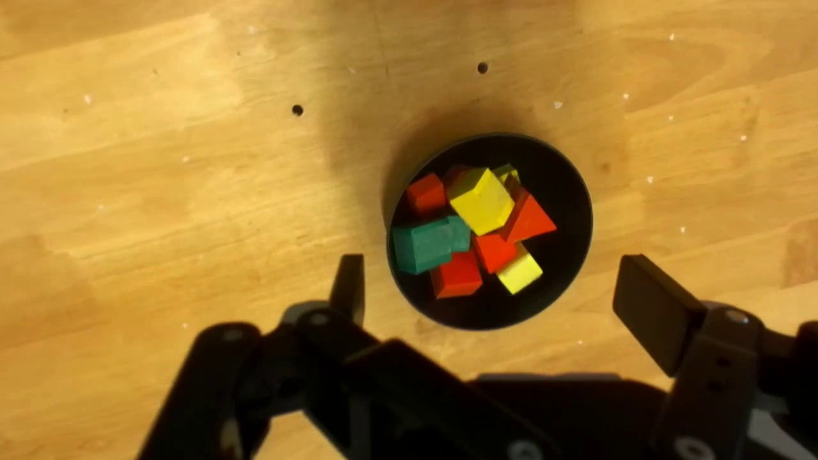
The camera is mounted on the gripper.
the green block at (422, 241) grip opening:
2 inches
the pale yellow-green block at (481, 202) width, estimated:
2 inches
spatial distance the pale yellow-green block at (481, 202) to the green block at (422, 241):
2 inches
